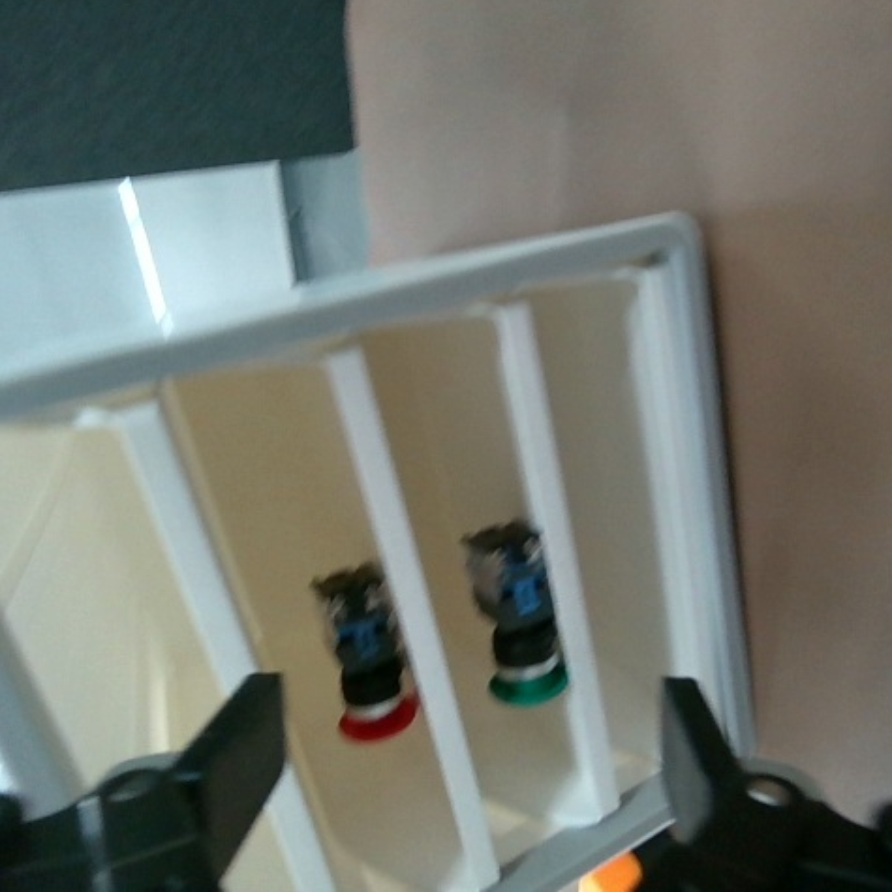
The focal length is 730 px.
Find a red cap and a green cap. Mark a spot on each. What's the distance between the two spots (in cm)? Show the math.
Red cap: at (367, 652), depth: about 32.7 cm
Green cap: at (530, 688), depth: about 32.9 cm
Gap across the image: about 7.5 cm
Depth gap = 32.9 - 32.7 = 0.2 cm
Distance = sqrt(gap across the image^2 + depth gap^2) = sqrt(7.5^2 + 0.2^2) = 7.5 cm
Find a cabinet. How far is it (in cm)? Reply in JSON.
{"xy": [399, 320], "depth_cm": 24.8}
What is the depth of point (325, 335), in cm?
23.8
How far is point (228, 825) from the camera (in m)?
0.13
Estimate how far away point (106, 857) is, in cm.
9.5
